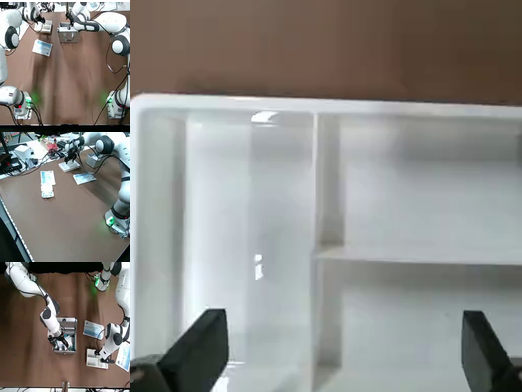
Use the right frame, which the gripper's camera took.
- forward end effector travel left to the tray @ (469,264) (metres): 0.056
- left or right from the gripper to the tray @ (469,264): right
